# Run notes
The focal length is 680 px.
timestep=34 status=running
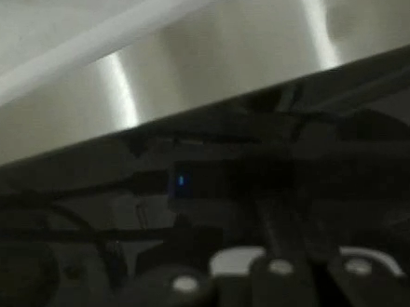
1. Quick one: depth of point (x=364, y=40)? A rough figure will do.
About 35 centimetres
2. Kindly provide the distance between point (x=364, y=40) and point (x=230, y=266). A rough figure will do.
About 24 centimetres
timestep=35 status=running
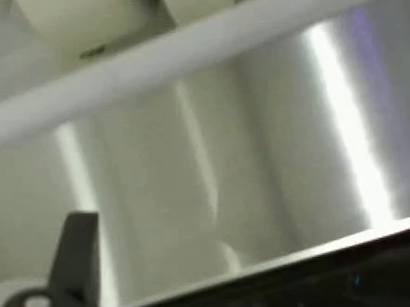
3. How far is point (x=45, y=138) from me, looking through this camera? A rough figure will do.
About 27 centimetres
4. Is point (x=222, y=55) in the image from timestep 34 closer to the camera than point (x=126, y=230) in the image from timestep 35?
No
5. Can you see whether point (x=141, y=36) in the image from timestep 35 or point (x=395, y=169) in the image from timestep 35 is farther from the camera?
Point (x=141, y=36) in the image from timestep 35
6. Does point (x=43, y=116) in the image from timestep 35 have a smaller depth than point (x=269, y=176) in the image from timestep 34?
No
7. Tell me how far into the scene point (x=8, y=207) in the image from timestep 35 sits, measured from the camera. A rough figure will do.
About 27 centimetres
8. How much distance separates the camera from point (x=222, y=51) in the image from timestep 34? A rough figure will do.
About 40 centimetres
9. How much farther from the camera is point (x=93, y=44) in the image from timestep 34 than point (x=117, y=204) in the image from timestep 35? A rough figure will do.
22 centimetres
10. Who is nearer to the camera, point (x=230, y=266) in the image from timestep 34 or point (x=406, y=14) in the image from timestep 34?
Point (x=230, y=266) in the image from timestep 34
